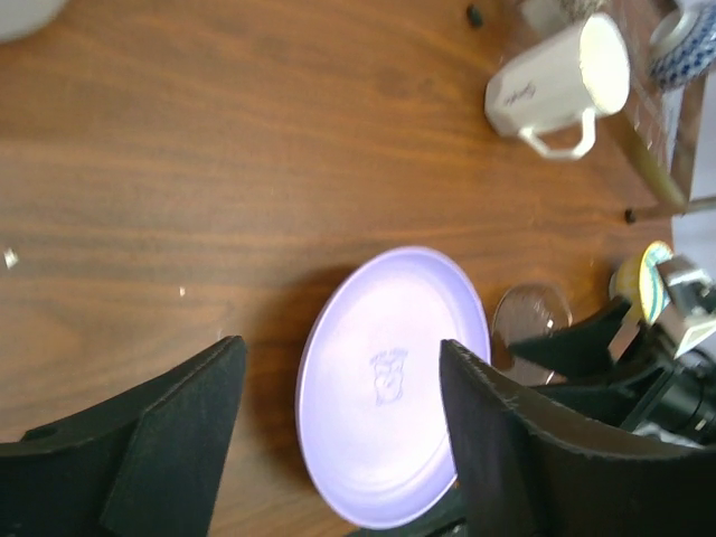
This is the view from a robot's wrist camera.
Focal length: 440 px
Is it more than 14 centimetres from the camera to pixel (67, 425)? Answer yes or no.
No
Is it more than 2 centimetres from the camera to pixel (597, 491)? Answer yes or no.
Yes
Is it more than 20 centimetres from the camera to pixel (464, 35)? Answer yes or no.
Yes
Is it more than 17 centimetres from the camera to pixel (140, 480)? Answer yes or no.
No
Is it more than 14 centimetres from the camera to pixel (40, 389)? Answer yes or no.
Yes
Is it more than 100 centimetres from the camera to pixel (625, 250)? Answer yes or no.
No
